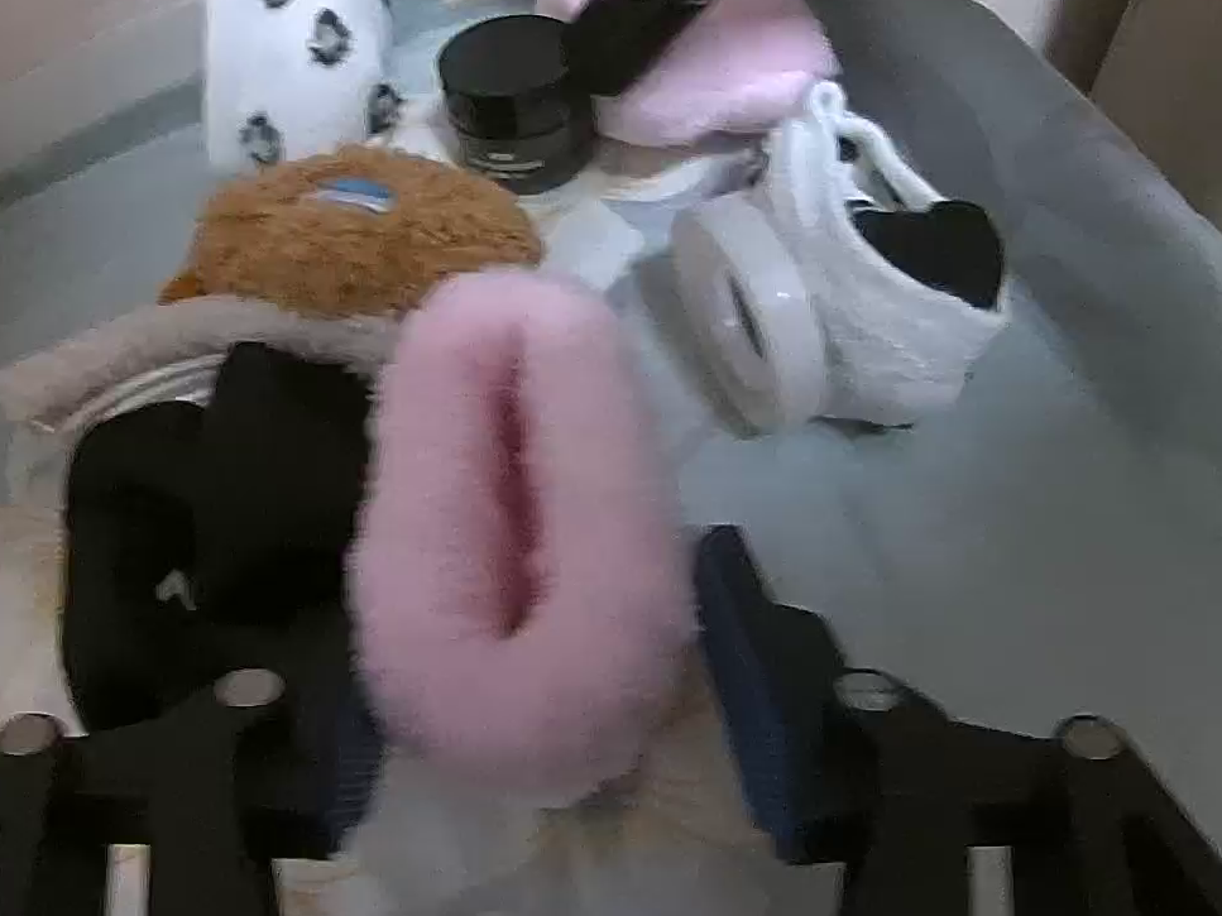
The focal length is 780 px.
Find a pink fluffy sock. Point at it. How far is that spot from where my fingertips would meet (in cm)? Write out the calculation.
Where the fingertips would meet: at (555, 590), depth ≈ 13.1 cm
Pink fluffy sock: at (517, 536), depth ≈ 9.7 cm
Ahead = object depth − fingertip depth = 9.7 − 13.1 = -3.4 cm
Right of the fingertips ≈ -0.5 cm
Down from the fingertips ≈ -1.6 cm
Distance = √(ahead² + right² + down²) = √((-3.4)² + (-0.5)² + (-1.6)²) = 3.8 cm
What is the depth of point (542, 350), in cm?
10.5
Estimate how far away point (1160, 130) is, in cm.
29.5
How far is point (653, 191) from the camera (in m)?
0.17
